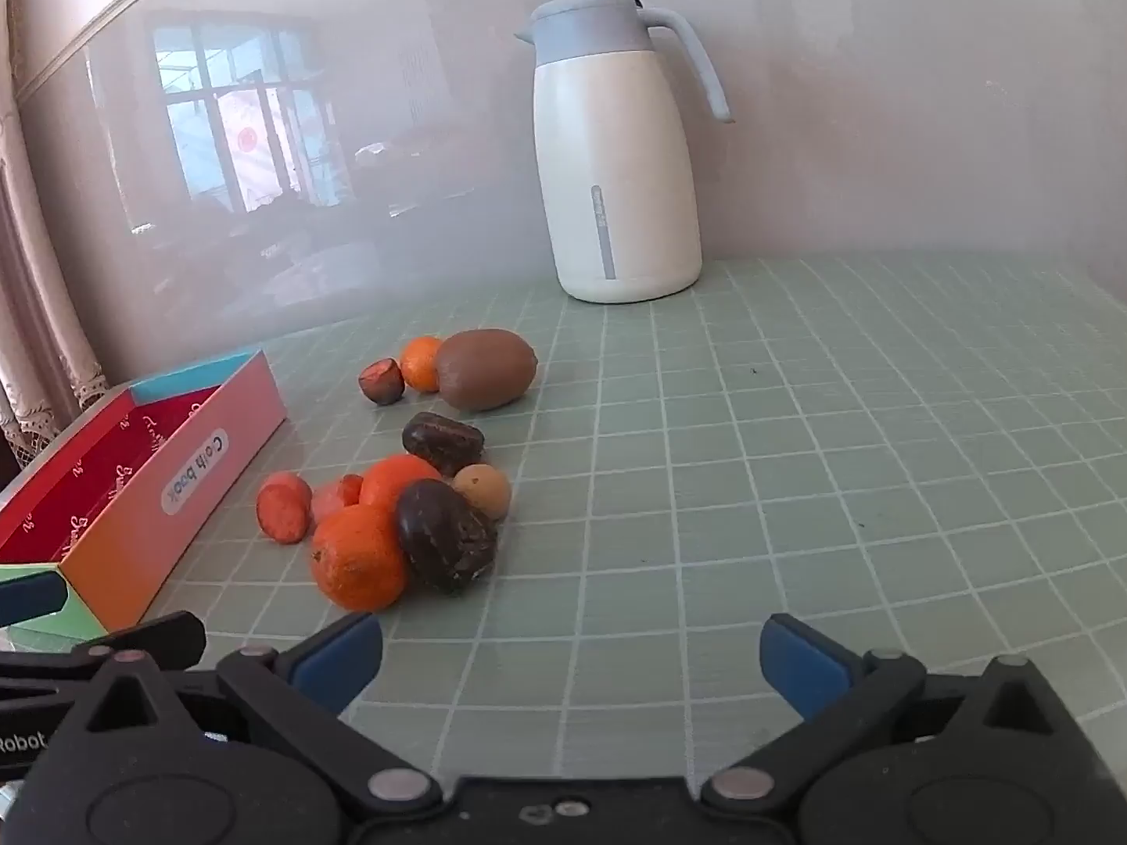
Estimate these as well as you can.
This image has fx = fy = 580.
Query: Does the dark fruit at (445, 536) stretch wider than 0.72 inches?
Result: Yes.
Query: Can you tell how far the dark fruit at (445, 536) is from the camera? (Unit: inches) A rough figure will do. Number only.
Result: 8
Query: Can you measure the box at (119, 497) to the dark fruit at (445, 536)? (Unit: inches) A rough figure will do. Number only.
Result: 8
